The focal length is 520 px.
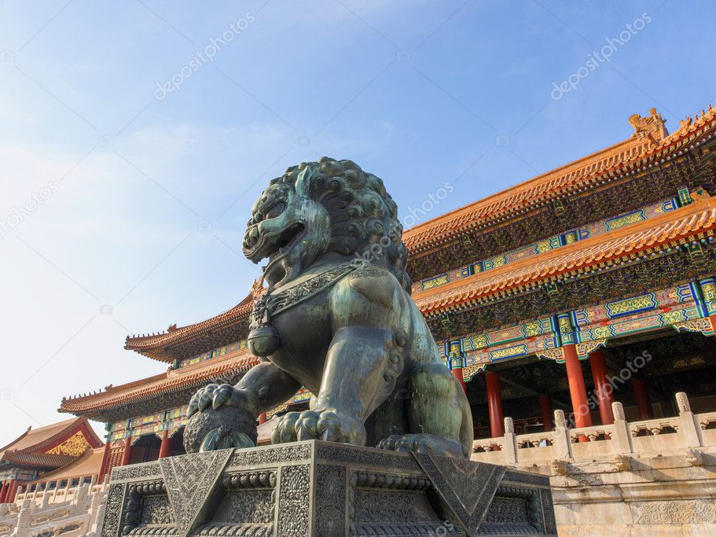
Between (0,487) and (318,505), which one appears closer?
(318,505)

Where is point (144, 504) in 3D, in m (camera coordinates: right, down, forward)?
(-0.84, 0.93, 2.04)

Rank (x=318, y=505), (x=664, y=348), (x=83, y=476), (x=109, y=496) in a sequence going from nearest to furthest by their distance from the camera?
(x=318, y=505) → (x=109, y=496) → (x=664, y=348) → (x=83, y=476)

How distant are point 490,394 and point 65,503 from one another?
33.0 feet

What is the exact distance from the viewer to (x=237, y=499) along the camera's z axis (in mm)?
1693

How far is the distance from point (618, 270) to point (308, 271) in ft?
29.5

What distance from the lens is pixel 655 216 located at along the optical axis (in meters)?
12.2

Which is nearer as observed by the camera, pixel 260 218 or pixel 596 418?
pixel 260 218

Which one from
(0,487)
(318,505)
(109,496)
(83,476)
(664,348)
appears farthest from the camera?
(0,487)

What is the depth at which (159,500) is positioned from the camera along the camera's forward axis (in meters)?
1.99

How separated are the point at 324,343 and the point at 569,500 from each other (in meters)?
7.09

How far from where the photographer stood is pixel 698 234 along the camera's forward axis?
851 cm

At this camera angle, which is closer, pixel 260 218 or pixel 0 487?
pixel 260 218

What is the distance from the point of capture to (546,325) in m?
10.9

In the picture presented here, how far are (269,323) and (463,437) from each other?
1049 mm

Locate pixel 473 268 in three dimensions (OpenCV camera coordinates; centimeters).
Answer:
(330, 0, 1476)

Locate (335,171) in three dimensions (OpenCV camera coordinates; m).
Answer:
(-0.12, -0.50, 2.67)

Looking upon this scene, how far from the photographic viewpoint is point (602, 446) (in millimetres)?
7794

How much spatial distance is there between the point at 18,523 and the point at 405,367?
37.3 ft

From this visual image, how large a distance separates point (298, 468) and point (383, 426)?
911mm

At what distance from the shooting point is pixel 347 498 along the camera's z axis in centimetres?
151

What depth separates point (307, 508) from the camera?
1.43 metres

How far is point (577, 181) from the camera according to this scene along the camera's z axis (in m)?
12.6
